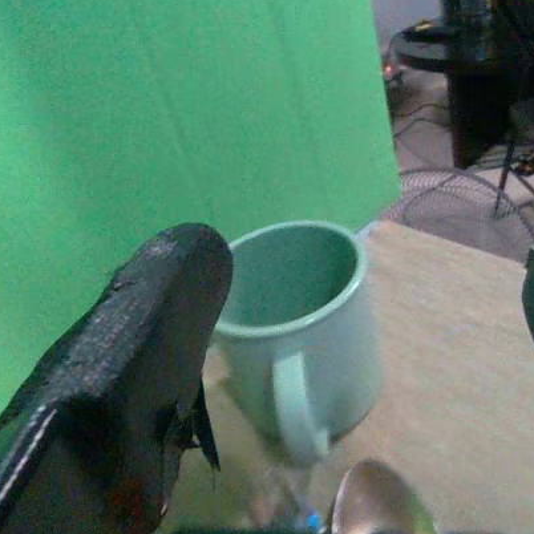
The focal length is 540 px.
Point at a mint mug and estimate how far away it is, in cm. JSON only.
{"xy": [295, 336], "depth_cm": 22.6}
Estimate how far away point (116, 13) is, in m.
0.238
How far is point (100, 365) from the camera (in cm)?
6.0
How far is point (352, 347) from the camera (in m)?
0.249
